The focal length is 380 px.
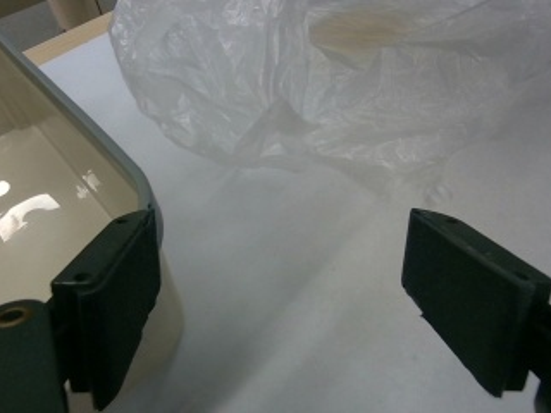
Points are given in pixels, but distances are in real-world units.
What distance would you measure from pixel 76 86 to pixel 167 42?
185 mm

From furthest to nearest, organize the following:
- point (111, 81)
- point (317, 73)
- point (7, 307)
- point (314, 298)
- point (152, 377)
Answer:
1. point (111, 81)
2. point (317, 73)
3. point (314, 298)
4. point (152, 377)
5. point (7, 307)

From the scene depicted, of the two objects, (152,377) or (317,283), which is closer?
(152,377)

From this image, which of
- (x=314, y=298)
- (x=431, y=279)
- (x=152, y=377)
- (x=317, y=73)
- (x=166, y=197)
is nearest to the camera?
(x=431, y=279)

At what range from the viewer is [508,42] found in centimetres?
33.3

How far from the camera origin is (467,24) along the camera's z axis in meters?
0.345

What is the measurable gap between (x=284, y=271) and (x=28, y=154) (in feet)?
0.707

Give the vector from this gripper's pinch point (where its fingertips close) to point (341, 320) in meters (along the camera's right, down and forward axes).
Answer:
(0.030, 0.049, 0.074)

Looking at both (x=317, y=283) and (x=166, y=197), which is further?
(x=166, y=197)

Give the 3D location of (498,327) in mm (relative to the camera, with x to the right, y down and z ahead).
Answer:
(42, 23, 73)

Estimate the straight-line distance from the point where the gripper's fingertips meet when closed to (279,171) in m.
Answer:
0.144

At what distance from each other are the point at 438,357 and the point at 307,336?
60 millimetres

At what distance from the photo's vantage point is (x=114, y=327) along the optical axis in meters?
0.069

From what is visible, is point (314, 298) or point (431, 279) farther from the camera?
point (314, 298)

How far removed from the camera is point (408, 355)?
0.578ft

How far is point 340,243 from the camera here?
21.7 cm

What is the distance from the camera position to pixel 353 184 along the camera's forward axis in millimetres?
243

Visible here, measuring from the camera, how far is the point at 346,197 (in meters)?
0.238

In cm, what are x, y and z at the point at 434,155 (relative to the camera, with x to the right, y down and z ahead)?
(10.6, -3.4, 25.5)

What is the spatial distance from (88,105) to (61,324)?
0.296 m

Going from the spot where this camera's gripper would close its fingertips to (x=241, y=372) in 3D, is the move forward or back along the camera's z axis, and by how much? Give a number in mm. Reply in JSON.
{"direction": "forward", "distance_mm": 59}

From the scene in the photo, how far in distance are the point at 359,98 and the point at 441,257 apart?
229mm

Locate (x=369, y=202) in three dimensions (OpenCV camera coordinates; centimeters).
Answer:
(5.7, -0.3, 23.4)

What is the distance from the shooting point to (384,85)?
0.298 meters

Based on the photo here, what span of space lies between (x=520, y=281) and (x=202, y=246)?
0.173 metres

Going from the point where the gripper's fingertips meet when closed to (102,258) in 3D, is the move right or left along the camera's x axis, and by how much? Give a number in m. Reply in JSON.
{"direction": "left", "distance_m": 0.037}

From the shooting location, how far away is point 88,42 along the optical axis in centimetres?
38.6
